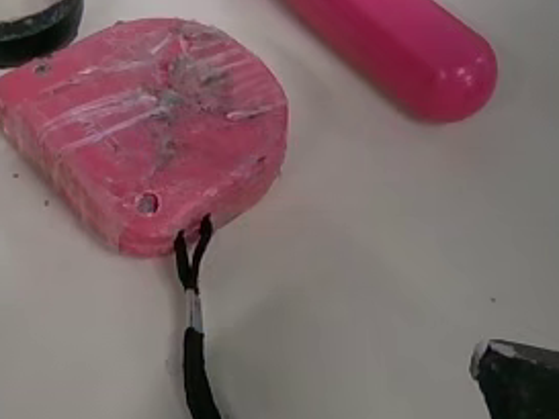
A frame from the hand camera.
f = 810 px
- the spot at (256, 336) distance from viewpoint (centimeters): 16.5
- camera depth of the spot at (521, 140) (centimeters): 20.8
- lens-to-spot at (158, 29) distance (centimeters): 19.3
